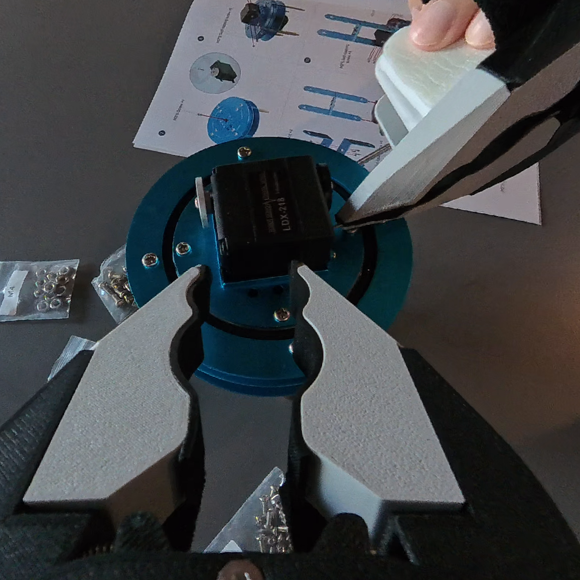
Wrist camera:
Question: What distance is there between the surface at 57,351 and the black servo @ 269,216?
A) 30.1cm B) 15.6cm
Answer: B

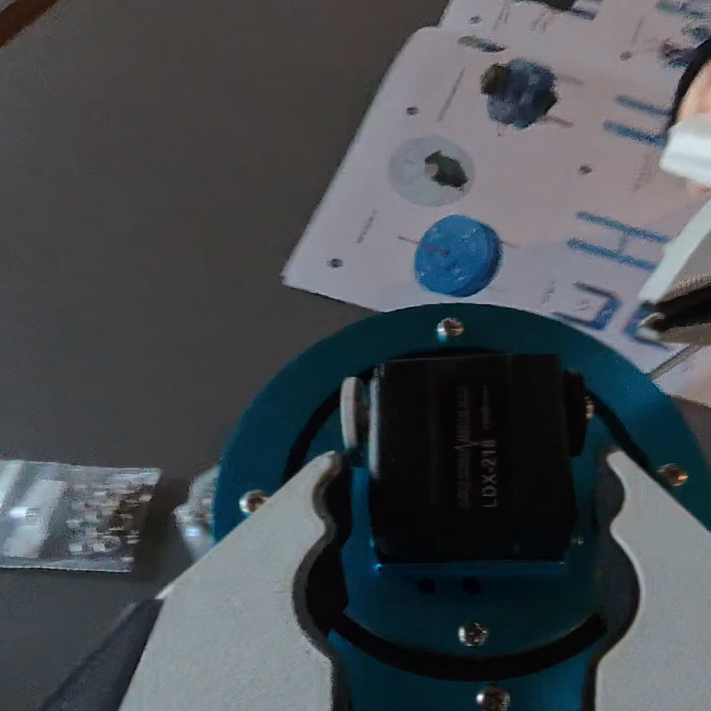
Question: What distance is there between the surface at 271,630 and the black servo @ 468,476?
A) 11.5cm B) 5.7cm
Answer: B

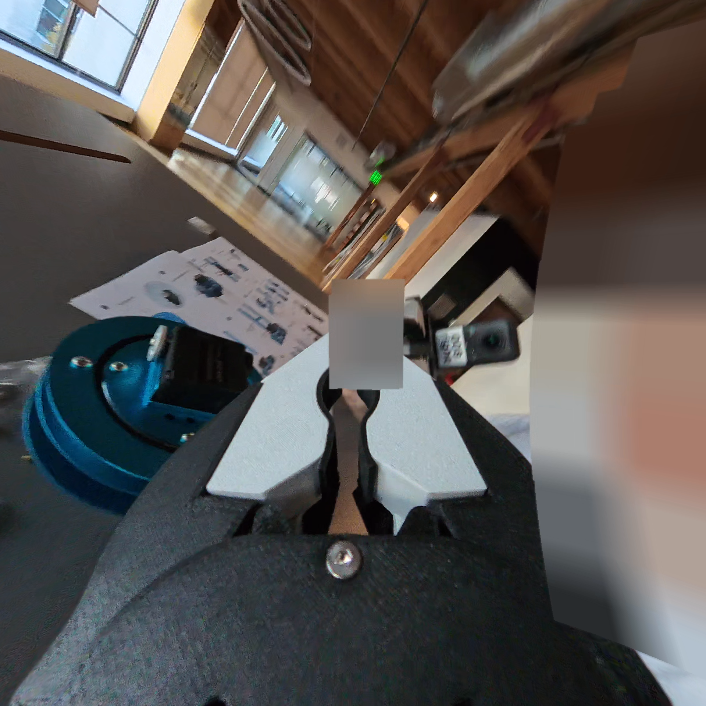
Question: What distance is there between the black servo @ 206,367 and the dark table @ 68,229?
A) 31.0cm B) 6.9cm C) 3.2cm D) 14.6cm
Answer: A

